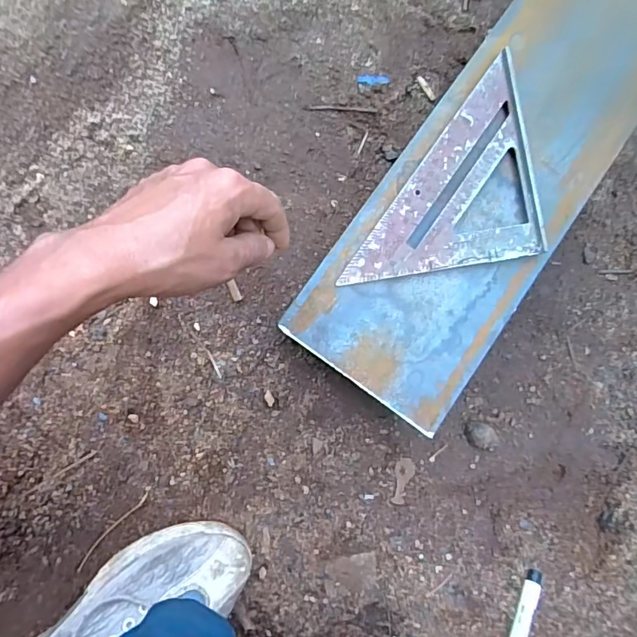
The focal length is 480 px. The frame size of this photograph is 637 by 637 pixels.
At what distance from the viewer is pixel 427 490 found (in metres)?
0.494

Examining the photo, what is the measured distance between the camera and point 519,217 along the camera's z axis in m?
0.421

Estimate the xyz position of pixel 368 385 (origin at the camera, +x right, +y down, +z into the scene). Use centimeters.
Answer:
(4.1, 5.5, 39.6)

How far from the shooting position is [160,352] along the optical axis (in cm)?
46.8

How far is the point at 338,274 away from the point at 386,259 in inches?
1.66

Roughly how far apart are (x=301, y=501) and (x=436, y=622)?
185 millimetres

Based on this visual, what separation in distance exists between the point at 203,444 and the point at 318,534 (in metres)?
0.145

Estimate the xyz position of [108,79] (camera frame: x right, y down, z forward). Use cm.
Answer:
(-20.7, -23.6, 47.6)

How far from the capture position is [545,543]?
0.503 metres

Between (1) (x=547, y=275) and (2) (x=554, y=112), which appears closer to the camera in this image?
(2) (x=554, y=112)

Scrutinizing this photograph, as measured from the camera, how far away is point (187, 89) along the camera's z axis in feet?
1.590

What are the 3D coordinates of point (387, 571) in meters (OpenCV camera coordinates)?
(0.069, 0.254, 0.485)

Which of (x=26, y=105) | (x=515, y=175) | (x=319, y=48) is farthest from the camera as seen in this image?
(x=319, y=48)

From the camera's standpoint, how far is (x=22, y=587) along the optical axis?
0.432 m

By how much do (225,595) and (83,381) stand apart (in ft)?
0.766

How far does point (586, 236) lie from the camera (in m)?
0.539

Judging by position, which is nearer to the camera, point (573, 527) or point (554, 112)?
point (554, 112)

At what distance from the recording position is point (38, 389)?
448 mm

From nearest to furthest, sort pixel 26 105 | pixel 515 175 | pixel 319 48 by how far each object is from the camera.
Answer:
pixel 515 175
pixel 26 105
pixel 319 48

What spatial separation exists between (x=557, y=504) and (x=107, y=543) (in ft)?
1.479

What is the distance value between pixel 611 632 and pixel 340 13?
2.373 feet

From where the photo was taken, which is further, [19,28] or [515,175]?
[19,28]

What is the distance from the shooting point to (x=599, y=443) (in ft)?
1.700
